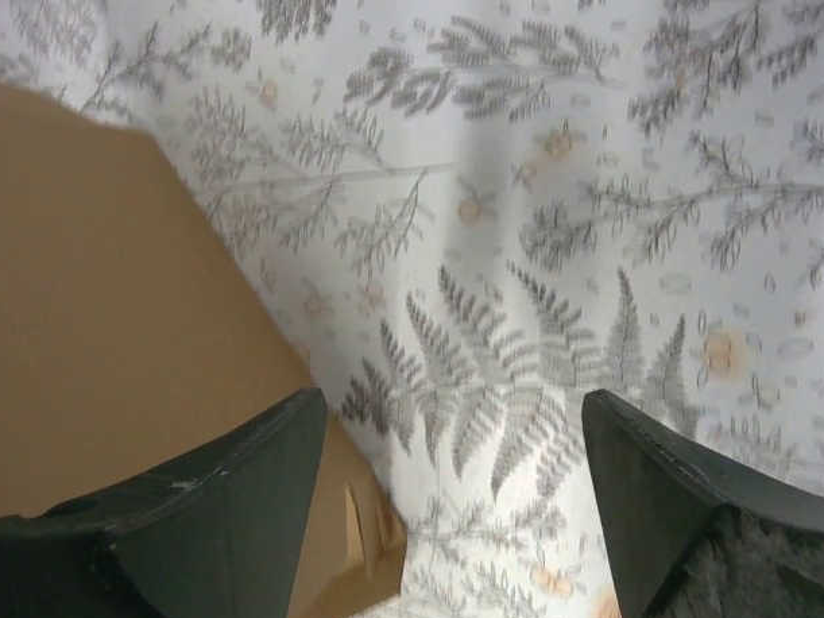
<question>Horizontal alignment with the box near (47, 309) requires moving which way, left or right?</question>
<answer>left</answer>
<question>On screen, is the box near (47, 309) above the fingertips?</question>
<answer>yes</answer>
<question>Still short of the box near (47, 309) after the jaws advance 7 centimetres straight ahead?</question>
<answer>no</answer>
